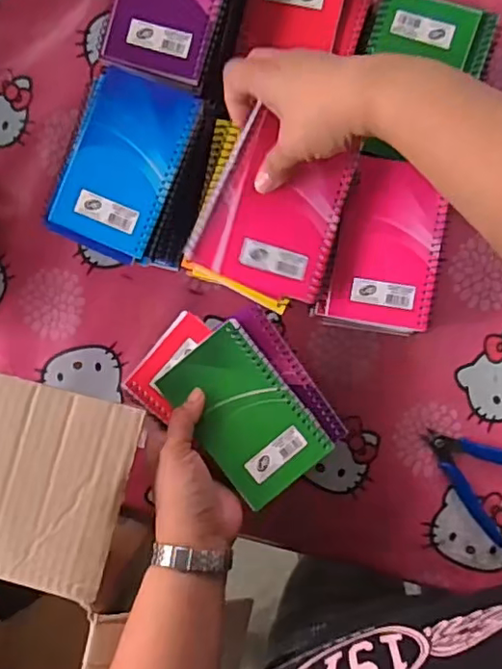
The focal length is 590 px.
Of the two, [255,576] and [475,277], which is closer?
[475,277]

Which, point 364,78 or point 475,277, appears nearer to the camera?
point 364,78

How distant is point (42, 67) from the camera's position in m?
0.548

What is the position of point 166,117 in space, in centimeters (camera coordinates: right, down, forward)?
(-6.6, -16.9, 46.1)

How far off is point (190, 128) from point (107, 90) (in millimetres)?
74

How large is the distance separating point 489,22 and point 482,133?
25.6 cm

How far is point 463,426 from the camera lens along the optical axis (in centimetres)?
53.9

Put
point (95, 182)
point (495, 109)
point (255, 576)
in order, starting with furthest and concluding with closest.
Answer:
point (255, 576), point (95, 182), point (495, 109)

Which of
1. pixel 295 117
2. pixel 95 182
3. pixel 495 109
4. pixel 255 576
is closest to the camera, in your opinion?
pixel 495 109

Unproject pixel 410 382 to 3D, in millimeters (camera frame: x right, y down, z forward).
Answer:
(147, 44, 540)

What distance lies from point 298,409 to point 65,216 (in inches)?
9.54

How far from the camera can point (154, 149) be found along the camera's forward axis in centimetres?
46.3

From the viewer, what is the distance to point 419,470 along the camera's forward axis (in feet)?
1.775

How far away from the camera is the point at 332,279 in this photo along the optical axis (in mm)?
486

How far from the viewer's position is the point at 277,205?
454 millimetres

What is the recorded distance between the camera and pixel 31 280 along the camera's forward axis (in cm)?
55.8

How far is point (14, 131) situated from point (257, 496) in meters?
0.401

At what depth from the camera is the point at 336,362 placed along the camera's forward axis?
0.544 meters

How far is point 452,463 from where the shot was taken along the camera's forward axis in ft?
1.768

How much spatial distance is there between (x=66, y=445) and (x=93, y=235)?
168mm

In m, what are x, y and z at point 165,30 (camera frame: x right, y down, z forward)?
(-0.069, -0.242, 0.473)

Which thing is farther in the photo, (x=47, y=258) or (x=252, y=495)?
(x=47, y=258)

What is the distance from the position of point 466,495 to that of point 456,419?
71 millimetres
